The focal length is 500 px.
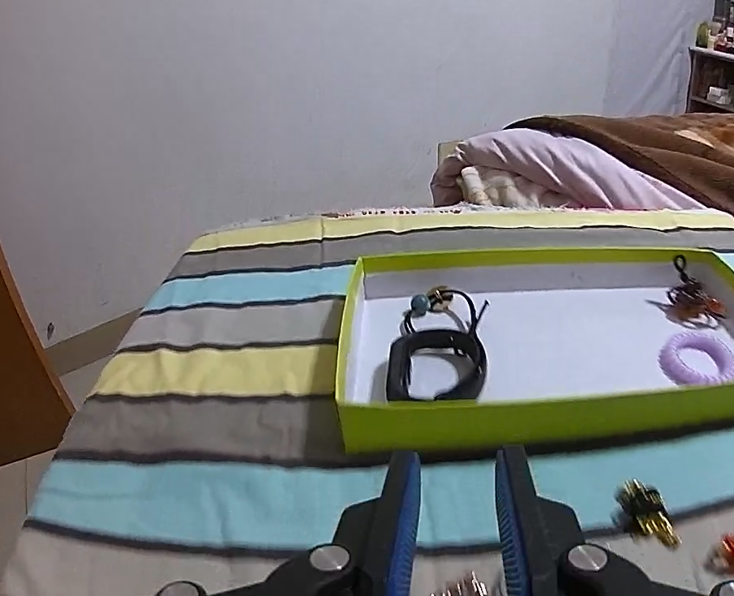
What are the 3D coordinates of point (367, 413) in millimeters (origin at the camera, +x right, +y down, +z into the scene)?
(-1, 52, 223)

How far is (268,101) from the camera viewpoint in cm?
119.2

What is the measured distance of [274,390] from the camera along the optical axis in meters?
0.286

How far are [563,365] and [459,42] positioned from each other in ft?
4.402

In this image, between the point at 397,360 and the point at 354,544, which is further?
the point at 397,360

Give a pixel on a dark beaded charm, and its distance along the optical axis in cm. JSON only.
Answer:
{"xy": [690, 298], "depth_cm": 29.4}

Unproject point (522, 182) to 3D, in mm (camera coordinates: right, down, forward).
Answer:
(225, -175, 700)

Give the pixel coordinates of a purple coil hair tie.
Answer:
[699, 358]

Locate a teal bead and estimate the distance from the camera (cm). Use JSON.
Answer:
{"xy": [421, 304], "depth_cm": 33.2}

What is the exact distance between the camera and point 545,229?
17.09 inches

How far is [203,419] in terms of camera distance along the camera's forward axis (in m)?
0.268

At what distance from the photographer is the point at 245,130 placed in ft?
3.939

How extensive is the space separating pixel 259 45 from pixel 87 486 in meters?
1.147

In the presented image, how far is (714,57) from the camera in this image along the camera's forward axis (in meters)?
1.770

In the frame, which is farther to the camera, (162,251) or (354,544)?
(162,251)

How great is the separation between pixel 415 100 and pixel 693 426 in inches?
52.01

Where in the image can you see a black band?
(433, 369)

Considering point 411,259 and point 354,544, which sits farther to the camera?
point 411,259

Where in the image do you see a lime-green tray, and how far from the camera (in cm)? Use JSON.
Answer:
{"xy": [567, 415], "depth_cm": 21.7}

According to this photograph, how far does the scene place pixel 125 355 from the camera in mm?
330

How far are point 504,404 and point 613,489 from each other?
0.224 ft

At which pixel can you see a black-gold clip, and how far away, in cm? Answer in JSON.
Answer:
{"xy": [644, 505], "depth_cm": 18.2}

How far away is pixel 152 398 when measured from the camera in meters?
0.287
